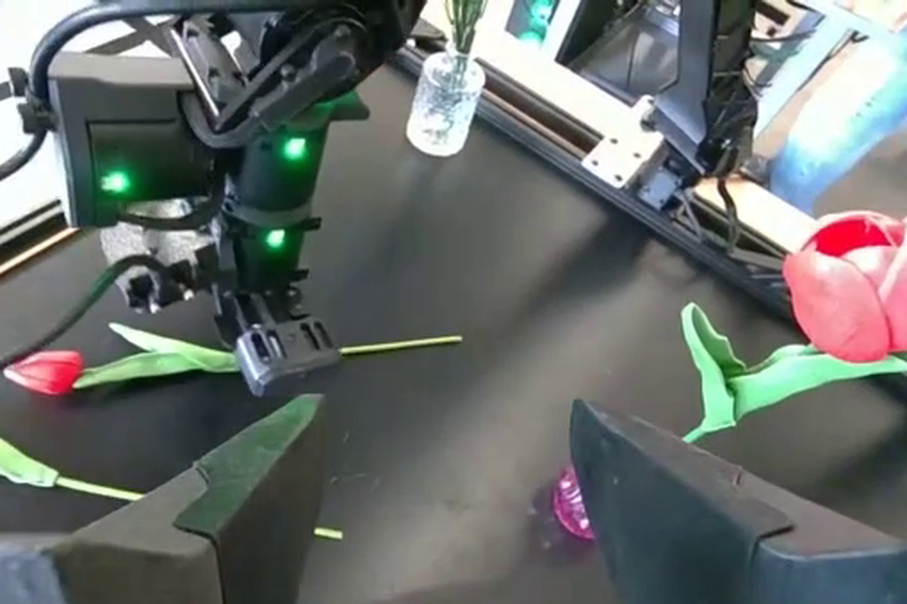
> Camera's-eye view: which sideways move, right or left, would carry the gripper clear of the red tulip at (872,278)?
left
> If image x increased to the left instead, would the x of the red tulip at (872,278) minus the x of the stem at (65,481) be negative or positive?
negative
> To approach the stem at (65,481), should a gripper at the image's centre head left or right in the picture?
left
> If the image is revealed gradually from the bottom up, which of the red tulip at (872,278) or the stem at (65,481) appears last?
the red tulip
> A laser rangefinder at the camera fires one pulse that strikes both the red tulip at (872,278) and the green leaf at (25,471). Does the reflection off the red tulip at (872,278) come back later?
no
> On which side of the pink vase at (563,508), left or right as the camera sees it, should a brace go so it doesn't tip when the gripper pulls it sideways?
left
